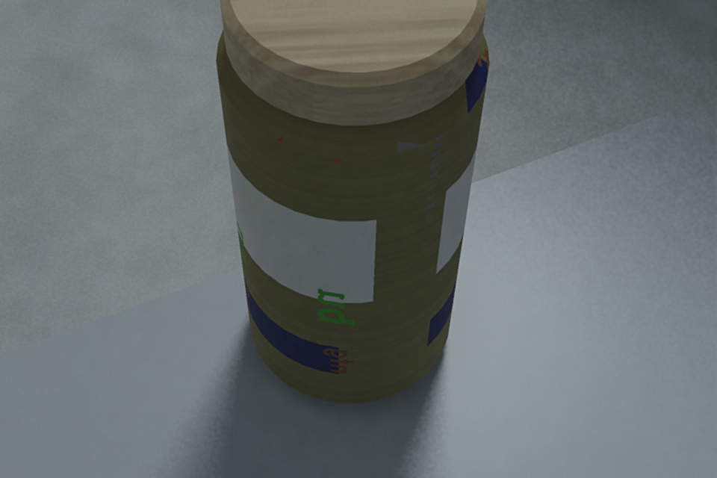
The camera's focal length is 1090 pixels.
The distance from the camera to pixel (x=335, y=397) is 31 cm.
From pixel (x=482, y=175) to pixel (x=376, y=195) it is 14 cm.
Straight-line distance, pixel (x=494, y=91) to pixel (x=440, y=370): 12 cm.
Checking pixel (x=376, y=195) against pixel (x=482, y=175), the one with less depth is pixel (x=376, y=195).
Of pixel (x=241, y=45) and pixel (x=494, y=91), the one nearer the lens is pixel (x=241, y=45).
